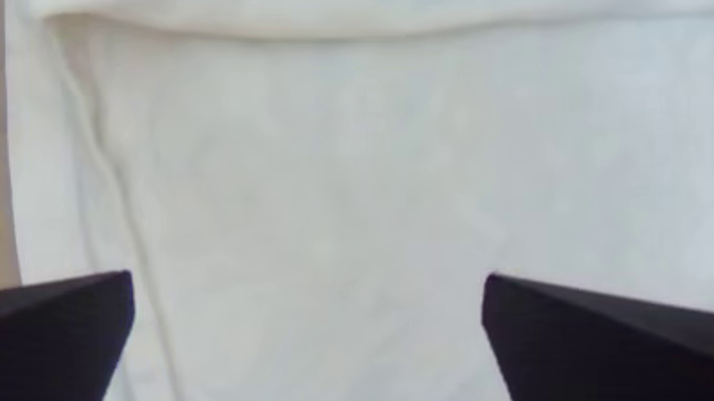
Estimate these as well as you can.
So how far is pixel <382, 63> from the t-shirt at <349, 175>? (in m)
=> 0.049
Which is further off, the t-shirt at <349, 175> or pixel <601, 31>?
=> pixel <601, 31>
Which is nearer in depth, pixel <382, 63> or pixel <98, 13>?
=> pixel <98, 13>
Check whether the distance from the camera to pixel <285, 54> exceeds 0.5 m.
=> nope
what depth is pixel <376, 279> at
(in m)
=> 0.263
